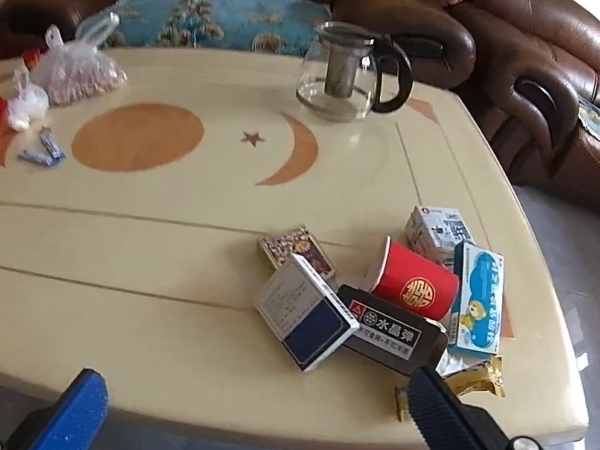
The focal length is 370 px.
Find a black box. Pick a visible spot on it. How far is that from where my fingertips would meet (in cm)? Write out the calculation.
Where the fingertips would meet: at (258, 365), depth ≈ 13.1 cm
Black box: at (392, 330), depth ≈ 30.3 cm
Forward = object depth - fingertip depth = 30.3 - 13.1 = 17.2 cm
Right of the fingertips ≈ 11.5 cm
Down from the fingertips ≈ 1.9 cm
Total distance = sqrt(forward^2 + right^2 + down^2) = sqrt(17.2^2 + 11.5^2 + 1.9^2) = 20.8 cm
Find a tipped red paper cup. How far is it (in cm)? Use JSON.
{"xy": [418, 283], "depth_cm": 32.4}
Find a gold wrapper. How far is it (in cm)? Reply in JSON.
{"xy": [480, 383], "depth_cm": 26.5}
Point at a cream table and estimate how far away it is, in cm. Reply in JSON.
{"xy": [139, 243], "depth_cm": 39.7}
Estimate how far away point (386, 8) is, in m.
0.918
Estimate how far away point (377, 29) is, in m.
0.970
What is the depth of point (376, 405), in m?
0.308
